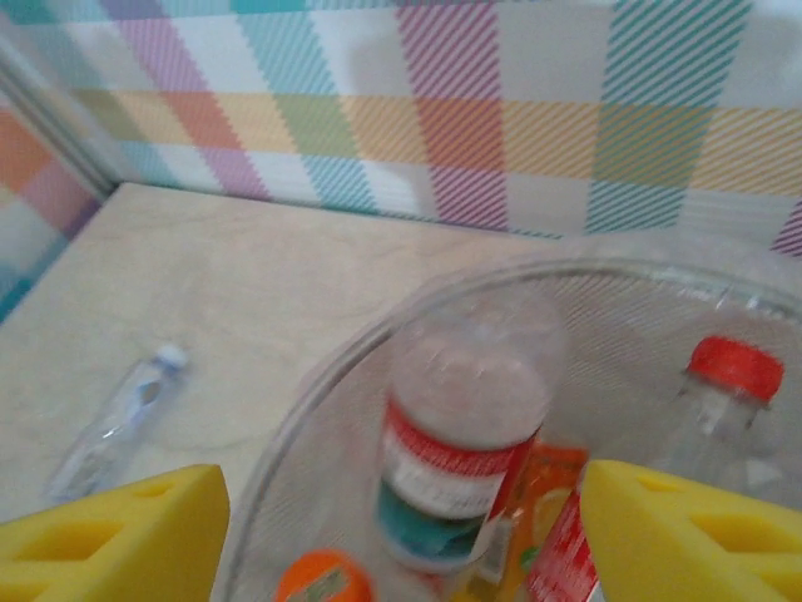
Which side of the red-capped bottle at pixel 733,370, right or left from the camera's view, is nearer to the red-and-teal labelled bottle at pixel 464,439 for a hand to reach in?
[A] left
[B] right
[A]
If the image were rotated 90 degrees clockwise, would the red-and-teal labelled bottle at pixel 464,439 be below or above the red-capped bottle at pixel 733,370?
[A] below
[B] above
[B]
